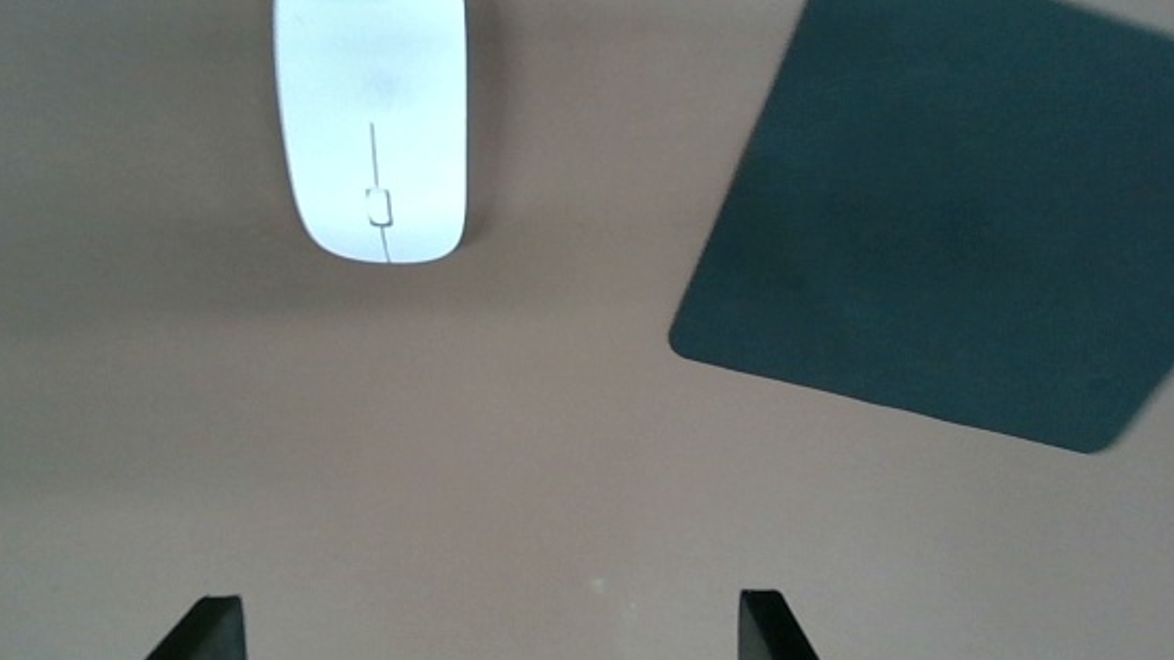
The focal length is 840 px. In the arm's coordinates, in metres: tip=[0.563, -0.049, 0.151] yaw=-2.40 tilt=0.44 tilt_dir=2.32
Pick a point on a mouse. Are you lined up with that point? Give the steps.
Mouse: pixel (373, 91)
Going straight down, the gripper lands at: (514, 237)
Gap right in the image ≈ -0.041 m
Gap up in the image ≈ 0.062 m
Image right, in the arm's axes = (cos(yaw), sin(yaw)) = (cos(-2.40), sin(-2.40)) = (-0.737, -0.675)
Image up, in the arm's axes = (-sin(yaw), cos(yaw)) = (0.675, -0.737)
Move = gap right × image right + gap up × image up = -0.041 × (-0.737, -0.675) + 0.062 × (0.675, -0.737) = (0.072, -0.018) m
New position = tip + move = (0.563, -0.049) + (0.072, -0.018) = (0.635, -0.067) m
Length of the move = √(0.072² + (-0.018)²) = 0.074 m
Lined up (within 0.02 m)? 0.074 ≥ 0.02, so no
